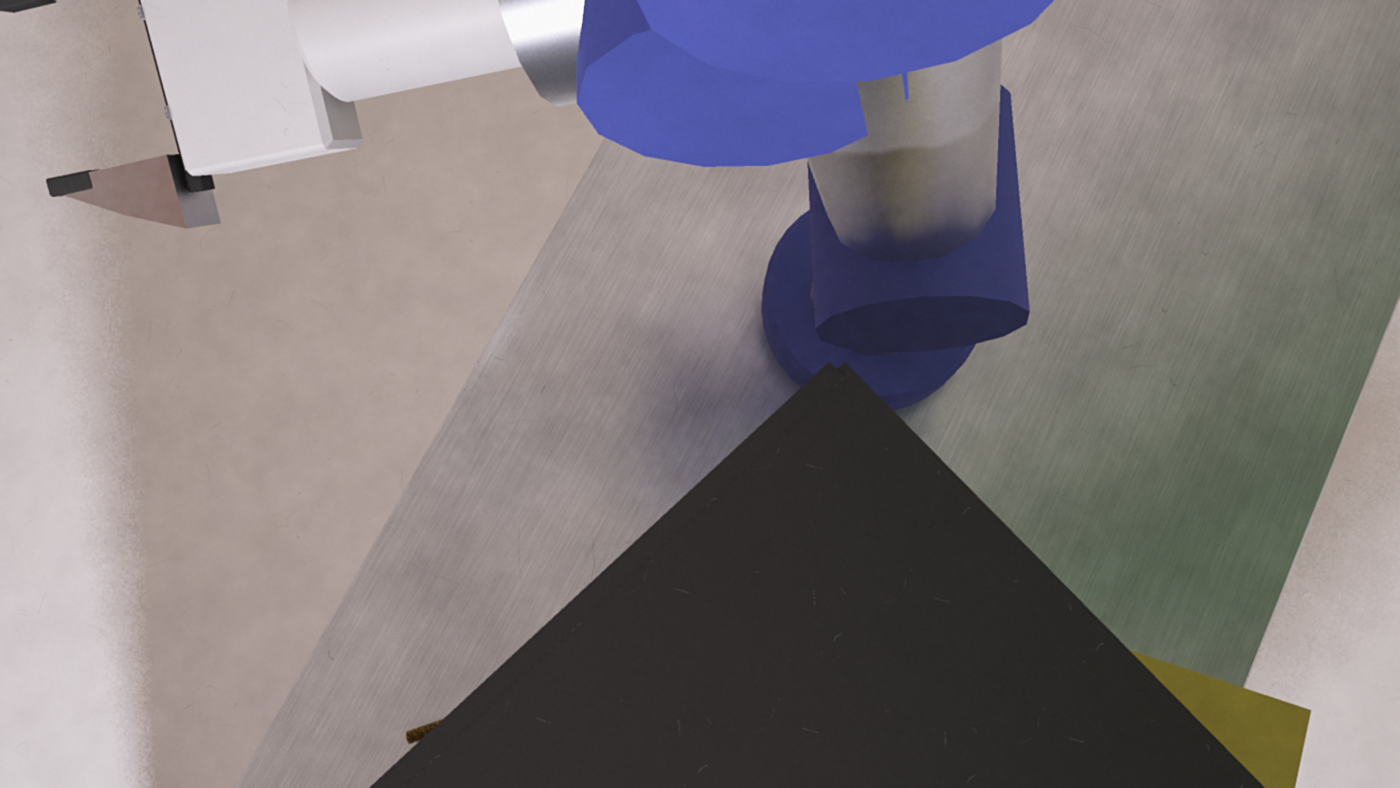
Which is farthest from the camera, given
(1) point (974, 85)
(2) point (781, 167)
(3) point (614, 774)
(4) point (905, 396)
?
(2) point (781, 167)

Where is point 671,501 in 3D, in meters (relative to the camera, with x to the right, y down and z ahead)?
(-0.017, 0.066, 0.692)

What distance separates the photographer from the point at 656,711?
1.030 ft

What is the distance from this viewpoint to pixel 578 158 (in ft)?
4.567

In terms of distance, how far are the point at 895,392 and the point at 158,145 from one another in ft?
3.636

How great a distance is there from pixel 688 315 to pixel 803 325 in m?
0.079

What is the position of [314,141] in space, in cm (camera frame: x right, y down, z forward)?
(-13.2, -8.6, 38.8)

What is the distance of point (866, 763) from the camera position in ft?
1.020

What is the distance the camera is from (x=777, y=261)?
2.256 ft

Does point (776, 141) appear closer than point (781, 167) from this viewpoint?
Yes

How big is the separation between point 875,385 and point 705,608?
1.222ft

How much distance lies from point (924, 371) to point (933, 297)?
6.93 inches

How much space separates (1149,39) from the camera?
2.484 ft

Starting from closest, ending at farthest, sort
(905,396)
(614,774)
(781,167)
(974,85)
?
(614,774) < (974,85) < (905,396) < (781,167)

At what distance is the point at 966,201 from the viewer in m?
0.459

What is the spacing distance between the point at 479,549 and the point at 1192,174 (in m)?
0.514

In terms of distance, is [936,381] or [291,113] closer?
[291,113]

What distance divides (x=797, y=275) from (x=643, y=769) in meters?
0.420

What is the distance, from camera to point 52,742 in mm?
1248

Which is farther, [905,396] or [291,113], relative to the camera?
[905,396]

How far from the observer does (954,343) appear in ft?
1.915

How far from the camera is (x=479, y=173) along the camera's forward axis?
1388 mm

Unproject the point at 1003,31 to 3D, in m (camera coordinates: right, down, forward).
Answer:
(0.075, -0.090, 0.280)
